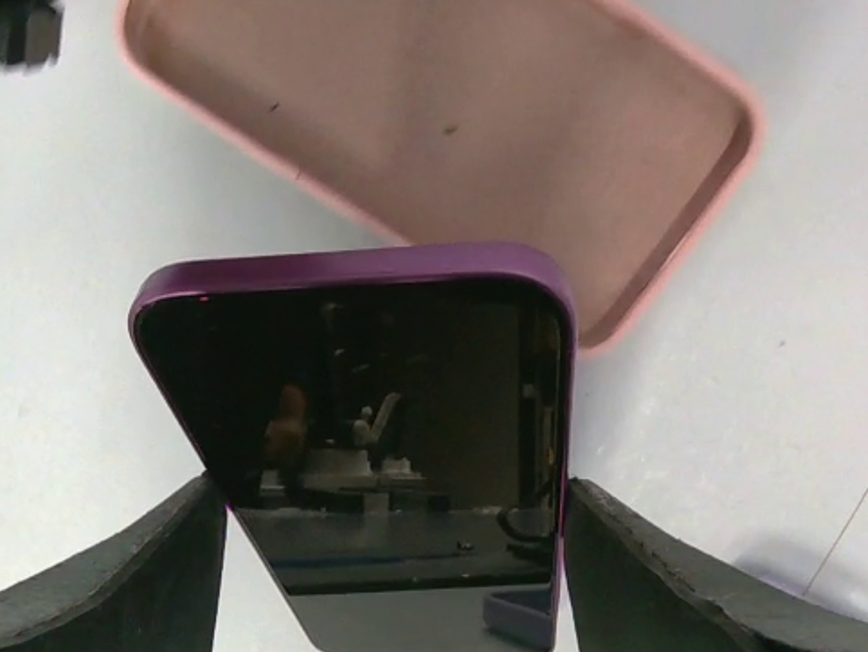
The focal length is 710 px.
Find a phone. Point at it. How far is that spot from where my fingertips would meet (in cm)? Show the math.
Where the fingertips would meet: at (396, 495), depth ≈ 14.9 cm
Phone: at (368, 400), depth ≈ 12.0 cm
Ahead = object depth - fingertip depth = 12.0 - 14.9 = -2.9 cm
Right of the fingertips ≈ -0.5 cm
Down from the fingertips ≈ -1.9 cm
Total distance = sqrt(ahead^2 + right^2 + down^2) = sqrt((-2.9)^2 + (-0.5)^2 + (-1.9)^2) = 3.5 cm
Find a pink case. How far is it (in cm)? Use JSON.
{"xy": [528, 112], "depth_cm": 17.6}
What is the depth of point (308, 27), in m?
0.177
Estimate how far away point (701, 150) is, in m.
0.173
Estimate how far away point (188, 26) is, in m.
0.180
